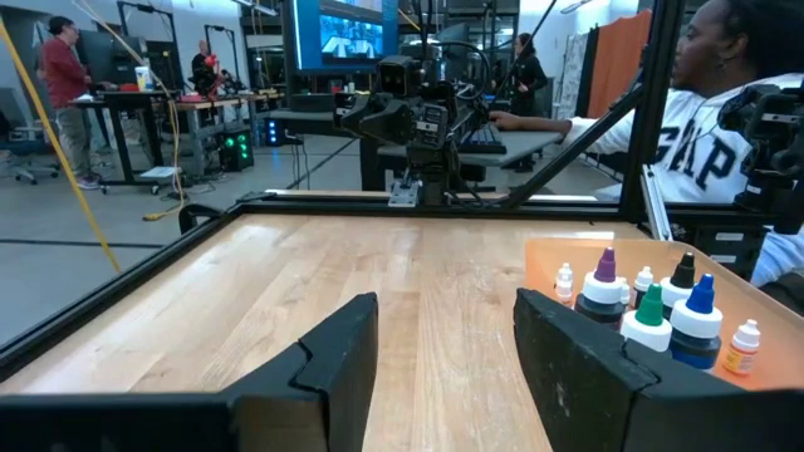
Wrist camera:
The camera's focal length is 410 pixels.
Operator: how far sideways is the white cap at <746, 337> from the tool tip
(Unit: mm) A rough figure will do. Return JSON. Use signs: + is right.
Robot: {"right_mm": 256}
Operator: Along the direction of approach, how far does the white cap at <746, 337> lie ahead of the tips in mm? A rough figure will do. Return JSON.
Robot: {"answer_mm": 171}
